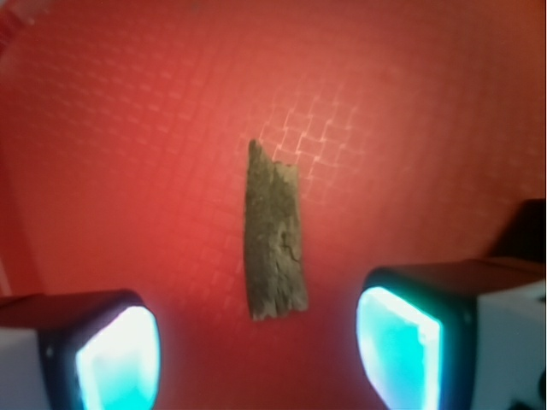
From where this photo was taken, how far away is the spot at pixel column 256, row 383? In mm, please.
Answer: 115 millimeters
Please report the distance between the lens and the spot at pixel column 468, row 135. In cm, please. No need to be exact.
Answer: 11 centimeters
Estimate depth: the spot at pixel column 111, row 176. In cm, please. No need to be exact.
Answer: 13 centimeters
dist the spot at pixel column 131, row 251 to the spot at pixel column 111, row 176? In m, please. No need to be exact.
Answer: 0.04 meters
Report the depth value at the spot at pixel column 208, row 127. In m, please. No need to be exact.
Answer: 0.12 meters
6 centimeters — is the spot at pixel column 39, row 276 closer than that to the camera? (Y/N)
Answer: N
